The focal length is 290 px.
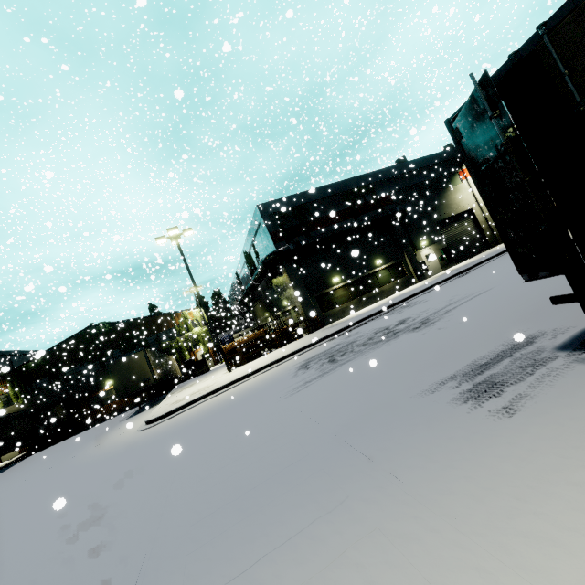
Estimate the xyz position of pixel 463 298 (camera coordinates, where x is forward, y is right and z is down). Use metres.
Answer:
(11.53, 6.76, 0.23)

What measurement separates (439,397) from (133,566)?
474 centimetres

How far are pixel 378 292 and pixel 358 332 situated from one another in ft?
37.8

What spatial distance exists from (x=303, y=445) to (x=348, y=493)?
5.73ft

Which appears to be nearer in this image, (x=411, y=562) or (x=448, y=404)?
(x=411, y=562)

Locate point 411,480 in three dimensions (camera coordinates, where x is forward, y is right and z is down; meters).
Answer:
(3.09, 1.26, 1.99)

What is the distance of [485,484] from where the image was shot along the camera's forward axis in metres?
2.65

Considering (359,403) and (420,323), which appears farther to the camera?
(420,323)

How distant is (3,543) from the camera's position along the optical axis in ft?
21.5

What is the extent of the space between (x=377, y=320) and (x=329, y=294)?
8.40 metres

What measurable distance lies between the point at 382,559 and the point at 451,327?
23.1 ft

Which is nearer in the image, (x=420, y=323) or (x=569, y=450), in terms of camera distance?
(x=569, y=450)

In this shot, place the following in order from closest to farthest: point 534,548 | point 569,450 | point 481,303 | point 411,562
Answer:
point 534,548, point 411,562, point 569,450, point 481,303

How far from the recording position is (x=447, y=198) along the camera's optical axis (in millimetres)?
29000

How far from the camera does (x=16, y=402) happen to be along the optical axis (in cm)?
3088

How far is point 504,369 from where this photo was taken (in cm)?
455

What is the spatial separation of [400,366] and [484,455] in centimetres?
388

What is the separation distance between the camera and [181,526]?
410cm

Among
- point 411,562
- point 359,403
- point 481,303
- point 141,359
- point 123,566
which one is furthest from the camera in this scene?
point 141,359

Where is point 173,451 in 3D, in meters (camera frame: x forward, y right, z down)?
(4.72, -1.92, 2.56)

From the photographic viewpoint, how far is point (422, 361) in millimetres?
6492

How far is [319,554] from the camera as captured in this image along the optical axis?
8.79ft

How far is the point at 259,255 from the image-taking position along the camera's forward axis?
28.9 m
